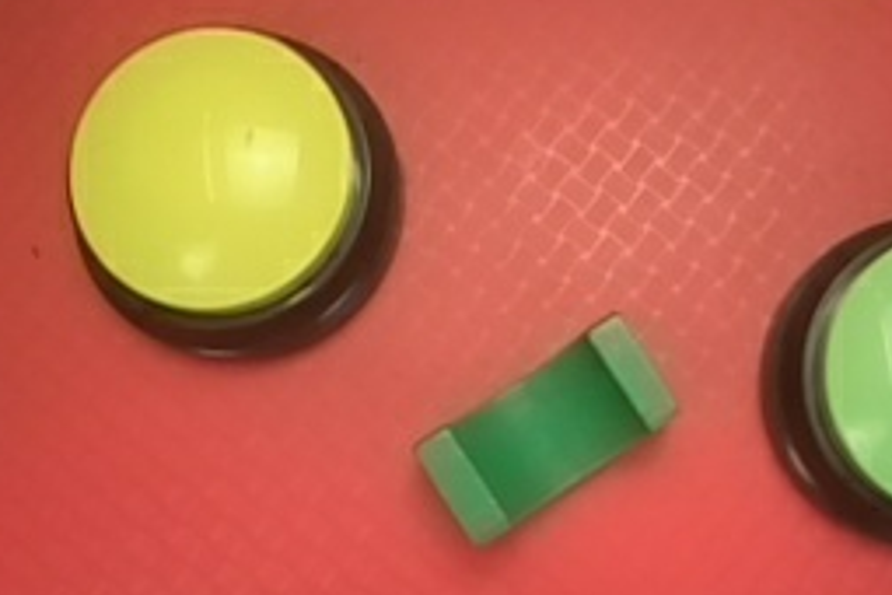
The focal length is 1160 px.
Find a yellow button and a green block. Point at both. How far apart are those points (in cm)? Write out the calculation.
Yellow button: pixel (218, 176), depth ~ 27.9 cm
Green block: pixel (540, 432), depth ~ 29.5 cm
Difference in the image plane ~ 9.9 cm
Depth difference = 29.5 - 27.9 = 1.6 cm
Distance = sqrt(difference in the image plane**2 + depth difference**2) = sqrt(9.9**2 + 1.6**2) = 10.0 cm
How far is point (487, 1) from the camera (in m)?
0.317
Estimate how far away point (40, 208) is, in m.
0.311
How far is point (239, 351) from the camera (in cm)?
30.6
